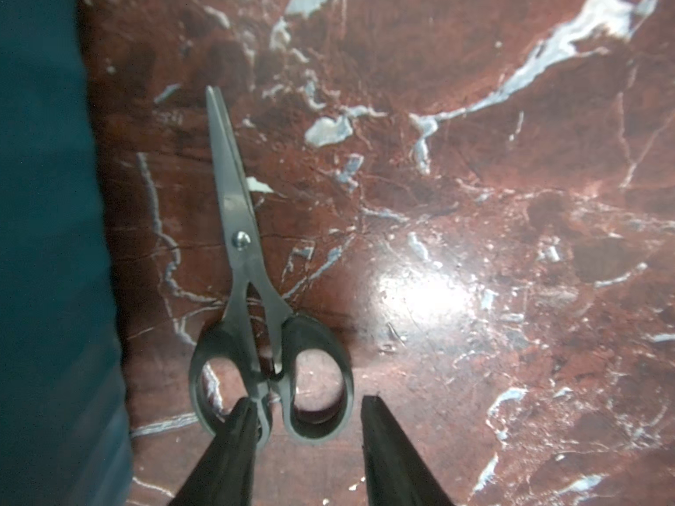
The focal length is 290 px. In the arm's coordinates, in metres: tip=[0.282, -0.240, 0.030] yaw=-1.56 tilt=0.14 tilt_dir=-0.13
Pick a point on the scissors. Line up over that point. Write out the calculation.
Scissors: pixel (298, 333)
Spot straight below the gripper: (308, 372)
Error right in the image ≈ -0.003 m
Error up in the image ≈ 0.019 m
Image right, in the arm's axes = (cos(yaw), sin(yaw)) = (cos(-1.56), sin(-1.56)) = (0.011, -1.000)
Image up, in the arm's axes = (-sin(yaw), cos(yaw)) = (1.000, 0.011)
Move = error right * image right + error up * image up = -0.003 * (0.011, -1.000) + 0.019 * (1.000, 0.011) = (0.019, 0.003) m
New position = tip + move = (0.282, -0.240) + (0.019, 0.003) = (0.301, -0.237) m
Length of the move = sqrt(0.019^2 + 0.003^2) = 0.019 m
Lined up already (within 0.02 m)? 0.019 < 0.02, so yes
